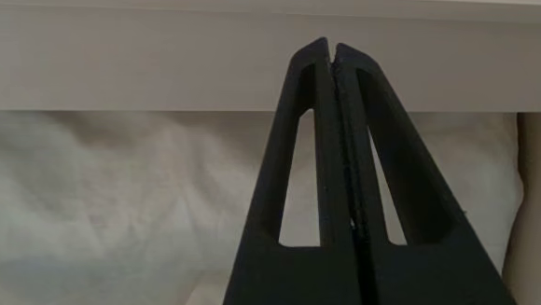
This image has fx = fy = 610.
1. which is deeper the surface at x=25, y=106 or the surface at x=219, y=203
The surface at x=219, y=203
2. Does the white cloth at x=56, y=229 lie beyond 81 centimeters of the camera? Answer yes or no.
No
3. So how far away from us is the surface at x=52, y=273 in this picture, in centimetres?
~67.4 centimeters
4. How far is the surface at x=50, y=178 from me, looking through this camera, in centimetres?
~62.6 centimeters
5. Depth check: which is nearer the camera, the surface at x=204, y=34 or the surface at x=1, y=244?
The surface at x=204, y=34
